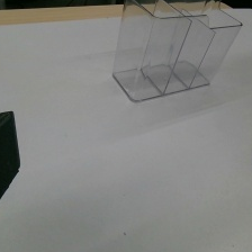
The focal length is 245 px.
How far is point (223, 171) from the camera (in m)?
0.234
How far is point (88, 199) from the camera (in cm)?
19.4
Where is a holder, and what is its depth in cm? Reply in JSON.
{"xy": [175, 43], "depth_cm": 24.4}
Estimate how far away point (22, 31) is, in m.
0.352
